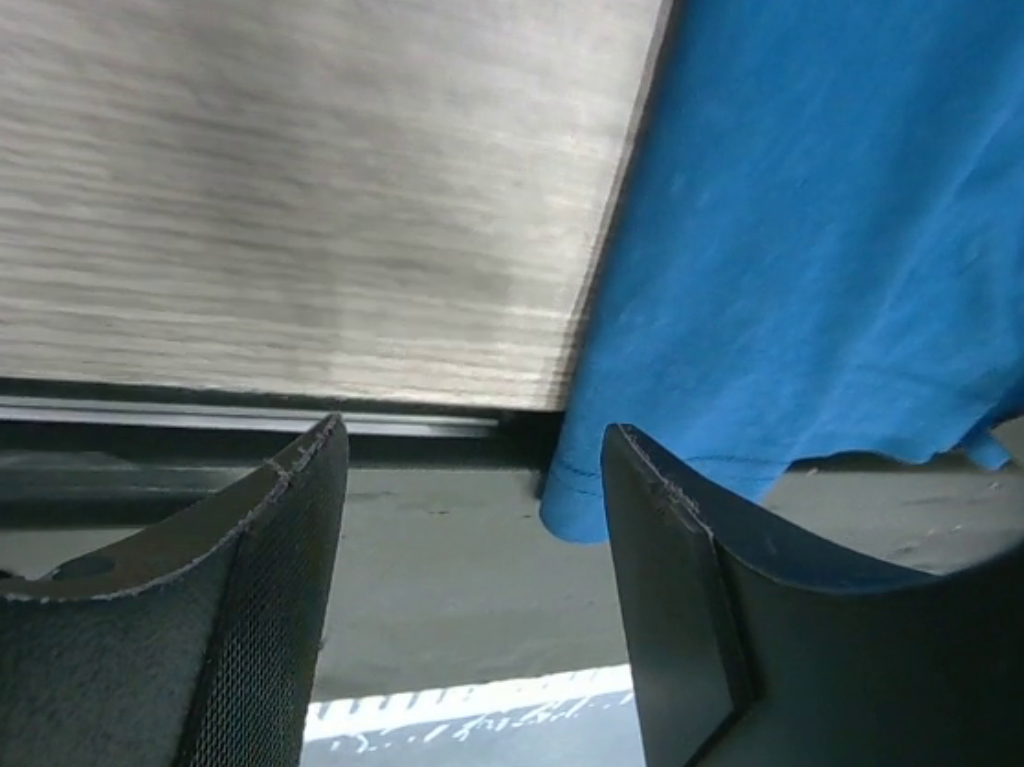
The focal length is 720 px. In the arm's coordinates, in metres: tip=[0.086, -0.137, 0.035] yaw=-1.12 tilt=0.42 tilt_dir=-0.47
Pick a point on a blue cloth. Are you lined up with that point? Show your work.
Blue cloth: at (843, 266)
Spot straight below the gripper: (440, 365)
Error right in the picture ≈ 0.108 m
Error up in the picture ≈ 0.010 m
Picture right, in the arm's axes = (cos(yaw), sin(yaw)) = (cos(-1.12), sin(-1.12)) = (0.436, -0.900)
Picture up, in the arm's axes = (-sin(yaw), cos(yaw)) = (0.900, 0.436)
Move = error right × picture right + error up × picture up = 0.108 × (0.436, -0.900) + 0.010 × (0.900, 0.436) = (0.056, -0.093) m
Target = tip + move = (0.086, -0.137) + (0.056, -0.093) = (0.142, -0.230) m
Length of the move = √(0.056² + (-0.093)²) = 0.109 m
Lined up (within 0.02 m)? 0.109 ≥ 0.02, so no
